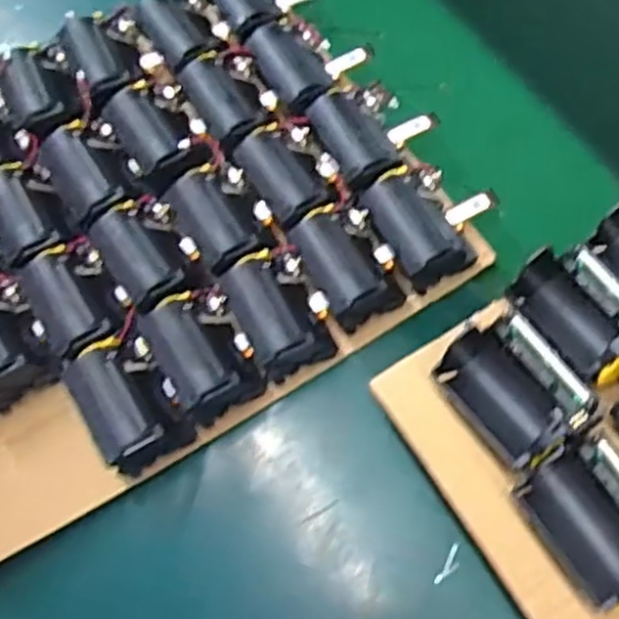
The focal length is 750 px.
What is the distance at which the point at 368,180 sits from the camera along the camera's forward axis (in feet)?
1.48

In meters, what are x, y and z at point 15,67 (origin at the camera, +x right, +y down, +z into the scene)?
(-0.192, -0.158, 0.500)

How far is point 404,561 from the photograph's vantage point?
1.329 feet

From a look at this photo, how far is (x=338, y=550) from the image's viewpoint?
0.42 meters

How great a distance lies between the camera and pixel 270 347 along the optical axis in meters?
0.42

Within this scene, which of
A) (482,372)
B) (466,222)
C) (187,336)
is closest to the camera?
(482,372)

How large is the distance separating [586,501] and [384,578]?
12.1 centimetres

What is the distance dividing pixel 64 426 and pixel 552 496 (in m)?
0.28

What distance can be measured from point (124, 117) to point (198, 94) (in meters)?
0.05

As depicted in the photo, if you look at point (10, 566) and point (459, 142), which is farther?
point (459, 142)

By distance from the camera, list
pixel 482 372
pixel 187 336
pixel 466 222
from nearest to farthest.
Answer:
pixel 482 372 < pixel 187 336 < pixel 466 222

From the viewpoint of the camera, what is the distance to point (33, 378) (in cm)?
43.8

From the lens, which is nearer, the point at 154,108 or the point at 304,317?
the point at 304,317

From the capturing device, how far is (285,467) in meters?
0.43

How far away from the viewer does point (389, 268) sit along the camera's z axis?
45.5cm

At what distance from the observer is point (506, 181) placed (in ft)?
1.58

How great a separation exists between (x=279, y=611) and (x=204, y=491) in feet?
0.26

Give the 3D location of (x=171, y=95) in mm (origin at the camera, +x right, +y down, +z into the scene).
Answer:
(-91, -143, 503)

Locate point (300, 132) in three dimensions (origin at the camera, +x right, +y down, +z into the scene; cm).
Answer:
(-0.5, -11.4, 48.2)

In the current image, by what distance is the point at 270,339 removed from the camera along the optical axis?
1.377 ft

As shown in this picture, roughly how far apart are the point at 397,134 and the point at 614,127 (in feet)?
0.61

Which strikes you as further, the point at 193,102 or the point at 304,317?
the point at 193,102

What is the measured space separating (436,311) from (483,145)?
0.12 meters
